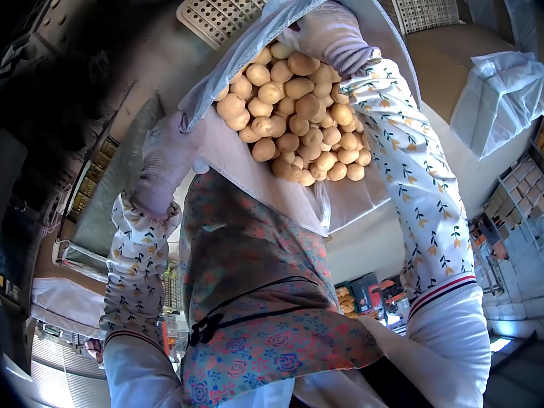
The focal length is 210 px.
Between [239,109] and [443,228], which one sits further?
[239,109]

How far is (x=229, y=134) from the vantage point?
1.203 feet

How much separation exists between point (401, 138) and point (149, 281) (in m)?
0.349

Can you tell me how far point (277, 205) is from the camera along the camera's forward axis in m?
0.399

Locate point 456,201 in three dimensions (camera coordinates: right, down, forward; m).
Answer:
(0.200, -0.003, 0.164)

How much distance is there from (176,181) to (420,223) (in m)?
0.267

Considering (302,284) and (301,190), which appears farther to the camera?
(301,190)

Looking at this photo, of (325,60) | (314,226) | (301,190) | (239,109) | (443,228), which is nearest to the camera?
(443,228)

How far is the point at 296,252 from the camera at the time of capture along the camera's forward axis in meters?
0.494

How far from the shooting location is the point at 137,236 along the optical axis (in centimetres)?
19.6

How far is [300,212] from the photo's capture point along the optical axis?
1.553 feet

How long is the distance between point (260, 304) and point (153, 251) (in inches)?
6.16

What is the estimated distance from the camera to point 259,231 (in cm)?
48.7

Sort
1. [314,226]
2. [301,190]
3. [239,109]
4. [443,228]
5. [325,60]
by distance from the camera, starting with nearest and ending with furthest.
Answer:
[443,228] < [325,60] < [239,109] < [314,226] < [301,190]

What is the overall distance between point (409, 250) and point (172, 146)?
288mm

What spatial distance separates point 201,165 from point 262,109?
0.547 feet

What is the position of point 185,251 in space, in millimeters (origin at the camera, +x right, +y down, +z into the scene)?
(-195, 106, 437)

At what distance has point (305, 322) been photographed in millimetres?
211

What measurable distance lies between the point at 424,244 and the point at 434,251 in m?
0.013

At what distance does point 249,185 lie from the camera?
0.339 meters

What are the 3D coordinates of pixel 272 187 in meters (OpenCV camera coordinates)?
(0.000, -0.034, 0.423)

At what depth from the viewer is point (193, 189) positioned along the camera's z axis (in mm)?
511
